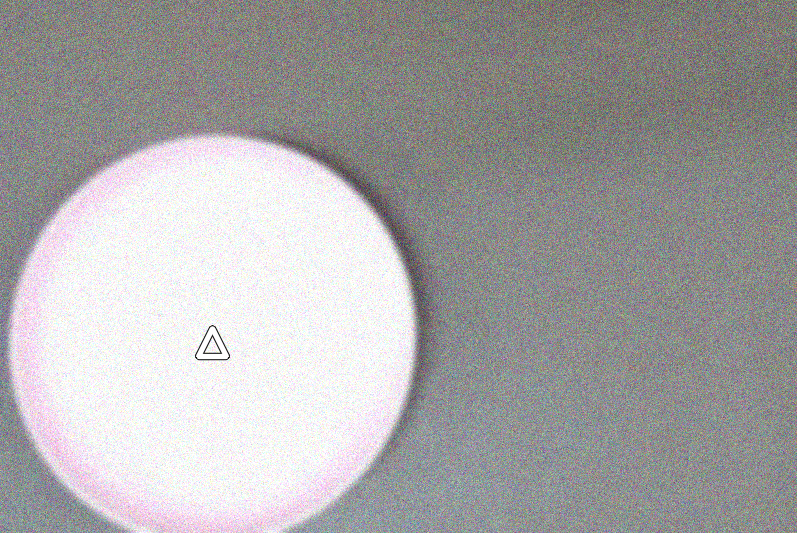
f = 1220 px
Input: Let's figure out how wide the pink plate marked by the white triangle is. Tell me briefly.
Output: About 19.7 centimeters.
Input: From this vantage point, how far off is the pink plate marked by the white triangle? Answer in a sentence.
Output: It's 60.0 centimeters away.
